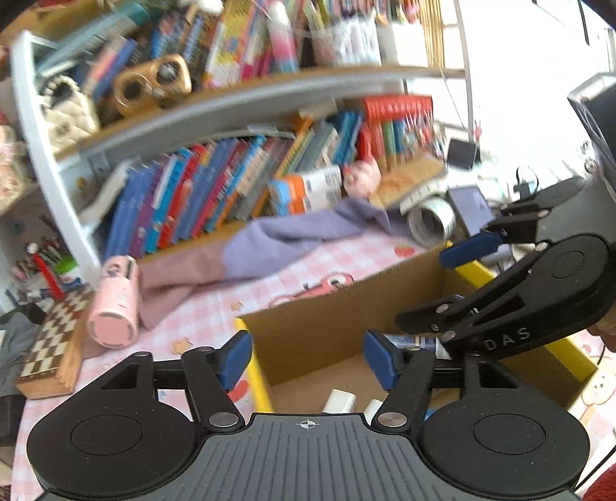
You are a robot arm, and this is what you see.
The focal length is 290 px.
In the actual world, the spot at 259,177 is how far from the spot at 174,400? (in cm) 45.0 centimetres.
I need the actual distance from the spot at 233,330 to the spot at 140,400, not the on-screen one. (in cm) 34.8 centimetres.
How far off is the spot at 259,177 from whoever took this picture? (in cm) 57.5 centimetres.
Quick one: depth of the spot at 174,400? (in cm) 30.5 centimetres.
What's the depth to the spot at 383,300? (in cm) 29.5 centimetres.
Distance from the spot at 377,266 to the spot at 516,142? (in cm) 102.0 centimetres.
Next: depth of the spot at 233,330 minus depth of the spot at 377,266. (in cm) -7.1 centimetres.
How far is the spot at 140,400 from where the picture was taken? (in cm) 6.0 centimetres.
